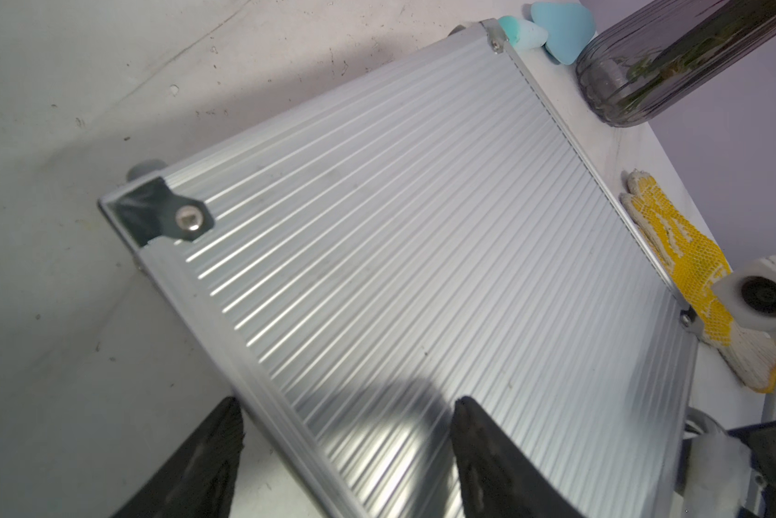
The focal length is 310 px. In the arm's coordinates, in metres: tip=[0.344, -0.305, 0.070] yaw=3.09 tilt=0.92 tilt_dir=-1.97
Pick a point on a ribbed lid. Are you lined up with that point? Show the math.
Ribbed lid: pixel (394, 252)
Going straight down, the gripper lands at: (353, 414)
Offset right in the image ~ 0.010 m
Offset up in the image ~ 0.046 m
Image right, in the arm's axes = (cos(yaw), sin(yaw)) = (cos(3.09), sin(3.09)) = (-0.999, 0.052)
Image up, in the arm's axes = (-sin(yaw), cos(yaw)) = (-0.052, -0.999)
Move = offset right * image right + offset up * image up = 0.010 * (-0.999, 0.052) + 0.046 * (-0.052, -0.999) = (-0.012, -0.045) m
New position = tip + move = (0.344, -0.305) + (-0.012, -0.045) = (0.332, -0.350) m
Length of the move = sqrt((-0.012)**2 + (-0.045)**2) = 0.047 m
Lined up (within 0.02 m)? 0.047 >= 0.02, so no
